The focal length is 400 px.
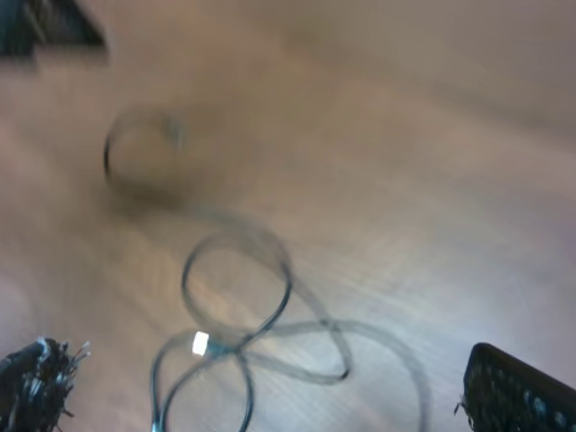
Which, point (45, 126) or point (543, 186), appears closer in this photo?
point (543, 186)

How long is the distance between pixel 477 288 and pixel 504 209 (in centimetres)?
10.0

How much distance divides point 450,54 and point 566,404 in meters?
0.491

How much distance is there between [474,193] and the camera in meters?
0.479

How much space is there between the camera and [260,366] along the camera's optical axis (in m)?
0.446

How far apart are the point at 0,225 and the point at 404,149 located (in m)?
0.601

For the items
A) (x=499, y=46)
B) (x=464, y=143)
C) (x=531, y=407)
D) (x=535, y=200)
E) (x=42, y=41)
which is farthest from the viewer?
(x=464, y=143)

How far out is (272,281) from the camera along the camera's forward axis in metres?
0.482

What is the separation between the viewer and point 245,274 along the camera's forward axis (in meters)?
0.491

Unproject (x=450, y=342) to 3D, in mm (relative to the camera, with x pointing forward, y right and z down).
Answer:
(421, 167, 130)

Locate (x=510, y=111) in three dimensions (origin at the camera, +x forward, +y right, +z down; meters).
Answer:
(0.496, 0.270, -0.127)

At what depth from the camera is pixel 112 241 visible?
545 millimetres

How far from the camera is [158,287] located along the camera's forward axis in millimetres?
506

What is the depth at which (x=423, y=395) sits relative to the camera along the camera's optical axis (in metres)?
0.407

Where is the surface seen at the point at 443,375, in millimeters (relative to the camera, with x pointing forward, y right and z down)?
(411, 157, 161)

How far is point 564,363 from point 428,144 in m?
0.276

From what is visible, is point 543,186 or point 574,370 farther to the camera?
point 543,186

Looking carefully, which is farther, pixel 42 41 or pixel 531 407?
pixel 42 41

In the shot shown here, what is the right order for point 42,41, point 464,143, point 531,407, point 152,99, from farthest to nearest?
1. point 152,99
2. point 464,143
3. point 42,41
4. point 531,407

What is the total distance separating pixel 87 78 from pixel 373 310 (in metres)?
0.611

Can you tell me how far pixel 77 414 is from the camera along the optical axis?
461 millimetres

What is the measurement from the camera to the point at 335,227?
0.494m

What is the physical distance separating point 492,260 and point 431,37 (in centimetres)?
26.5
